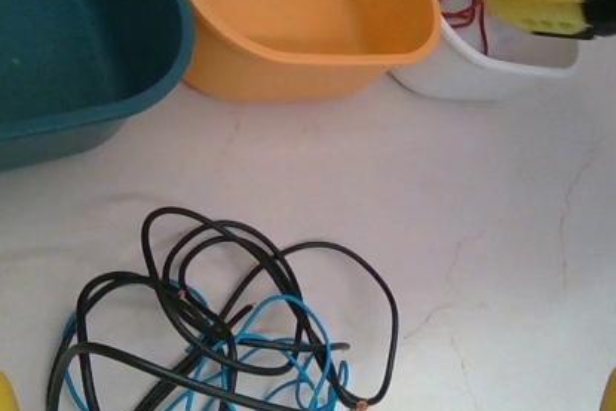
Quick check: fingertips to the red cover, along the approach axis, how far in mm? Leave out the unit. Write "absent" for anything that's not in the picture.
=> absent
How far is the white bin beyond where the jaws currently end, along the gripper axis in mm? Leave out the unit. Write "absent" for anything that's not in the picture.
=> 292
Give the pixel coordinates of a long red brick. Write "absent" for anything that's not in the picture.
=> absent
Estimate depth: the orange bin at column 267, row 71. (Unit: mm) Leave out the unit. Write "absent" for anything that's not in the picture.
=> 277
